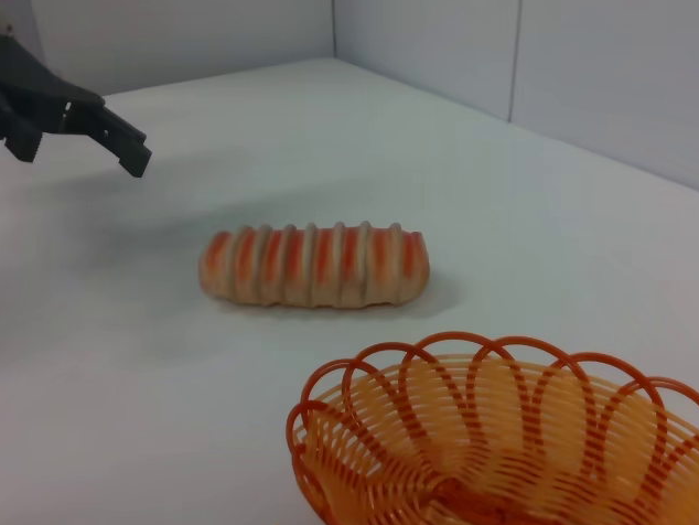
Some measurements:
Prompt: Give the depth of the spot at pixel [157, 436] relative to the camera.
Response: 0.328 m.

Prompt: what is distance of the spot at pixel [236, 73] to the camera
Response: 0.970 m.

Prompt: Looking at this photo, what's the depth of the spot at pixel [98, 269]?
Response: 0.479 m.

